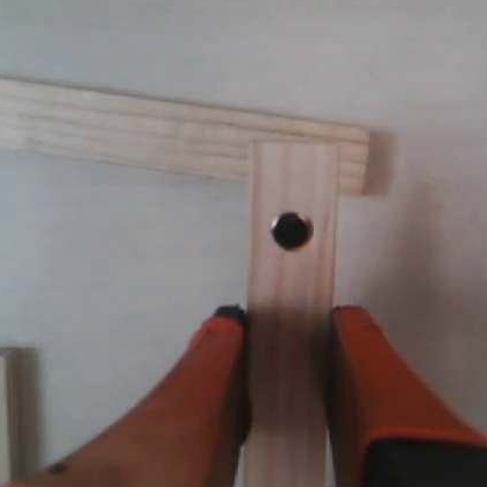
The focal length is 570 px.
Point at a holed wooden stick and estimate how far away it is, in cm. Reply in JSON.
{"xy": [292, 292], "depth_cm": 10.4}
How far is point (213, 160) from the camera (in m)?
0.15
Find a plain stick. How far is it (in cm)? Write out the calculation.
Pixel: (134, 134)
Opposite edges: (152, 167), (162, 100)
Size in pixels = √((162 − 152)² + (167 − 100)²) = 68 px
Real size ≈ 1.8 cm
Depth = focal length × real size ÷ size in pixels = 570 × 1.8 ÷ 68 = 15.1 cm
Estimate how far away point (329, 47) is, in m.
0.15
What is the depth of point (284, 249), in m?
0.10
